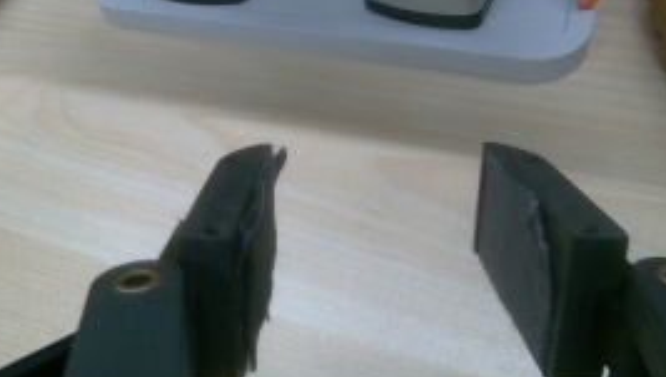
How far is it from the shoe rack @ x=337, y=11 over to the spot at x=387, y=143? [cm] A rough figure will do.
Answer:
About 7 cm.
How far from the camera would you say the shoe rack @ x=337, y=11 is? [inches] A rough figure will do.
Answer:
It's about 9 in away.
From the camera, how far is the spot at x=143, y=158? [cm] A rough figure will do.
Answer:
Somewhere near 22 cm.
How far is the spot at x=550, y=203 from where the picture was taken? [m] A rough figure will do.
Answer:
Approximately 0.08 m.
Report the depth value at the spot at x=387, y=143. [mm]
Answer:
I'd say 201 mm.
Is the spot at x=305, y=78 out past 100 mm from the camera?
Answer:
yep
